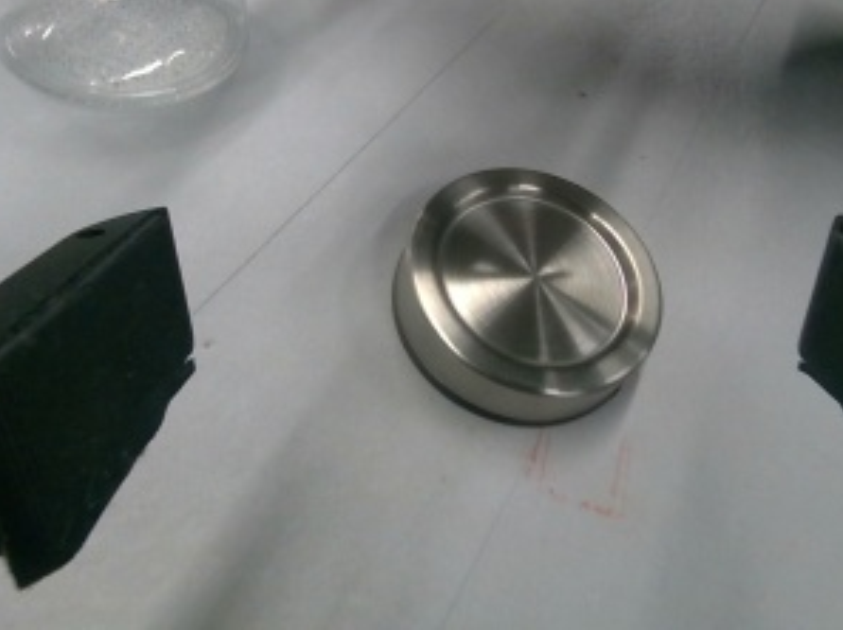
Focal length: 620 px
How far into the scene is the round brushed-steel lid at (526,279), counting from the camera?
16.6 cm
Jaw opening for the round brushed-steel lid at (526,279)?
6.9 cm
